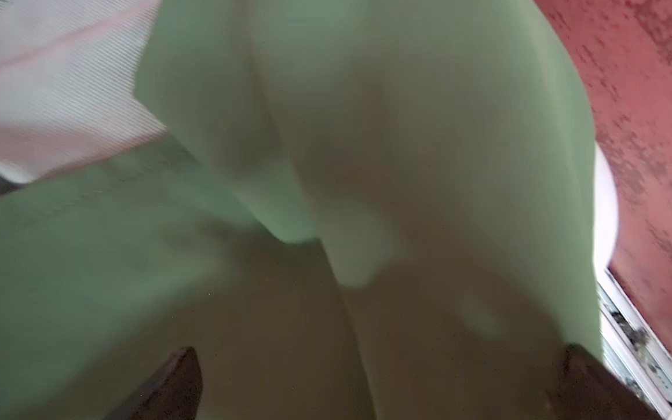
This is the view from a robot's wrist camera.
i need the depth for pixel (202, 200)
Use centimetres. Digits only.
=> 19.4
i need the depth for the green skirt @ (336, 54)
Use centimetres. Digits only.
=> 13.3
i need the depth for pixel (460, 101)
Use centimetres. Digits only.
=> 11.1
i need the depth for pixel (225, 99)
Use centimetres. Digits only.
=> 16.3
i need the depth for pixel (617, 26)
Use centimetres. Digits only.
=> 17.0
